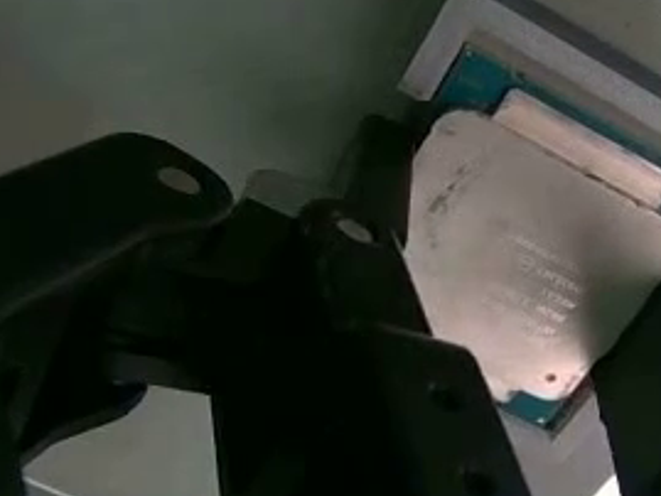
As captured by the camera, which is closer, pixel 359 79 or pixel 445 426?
pixel 445 426

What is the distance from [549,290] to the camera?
149mm

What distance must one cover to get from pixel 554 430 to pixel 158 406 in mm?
76

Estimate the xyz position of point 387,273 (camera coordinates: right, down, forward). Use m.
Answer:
(0.007, 0.003, 0.109)

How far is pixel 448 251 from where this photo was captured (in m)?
0.148

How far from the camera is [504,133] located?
136mm

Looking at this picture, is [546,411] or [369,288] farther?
[546,411]

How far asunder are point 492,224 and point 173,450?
87 mm

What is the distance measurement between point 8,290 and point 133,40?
0.076m

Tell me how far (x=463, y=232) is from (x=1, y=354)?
0.077m

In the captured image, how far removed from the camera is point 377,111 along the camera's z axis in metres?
0.153

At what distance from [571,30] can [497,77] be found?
14 millimetres

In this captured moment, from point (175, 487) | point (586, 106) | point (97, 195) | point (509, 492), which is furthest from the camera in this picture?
point (175, 487)

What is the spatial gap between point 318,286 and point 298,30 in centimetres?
5.8

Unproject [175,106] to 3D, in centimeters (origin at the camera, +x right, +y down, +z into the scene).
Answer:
(-2.4, -2.2, 15.8)

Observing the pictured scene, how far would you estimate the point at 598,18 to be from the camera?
0.460 ft

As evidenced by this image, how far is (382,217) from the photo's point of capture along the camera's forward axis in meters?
0.126

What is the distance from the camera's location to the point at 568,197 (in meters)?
0.140

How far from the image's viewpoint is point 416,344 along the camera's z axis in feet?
0.310

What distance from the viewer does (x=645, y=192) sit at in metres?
0.139

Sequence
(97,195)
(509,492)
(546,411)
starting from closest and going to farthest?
1. (509,492)
2. (97,195)
3. (546,411)

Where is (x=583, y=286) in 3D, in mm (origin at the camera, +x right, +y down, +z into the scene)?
(39, 6, 148)

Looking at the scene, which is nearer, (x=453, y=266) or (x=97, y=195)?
(x=97, y=195)
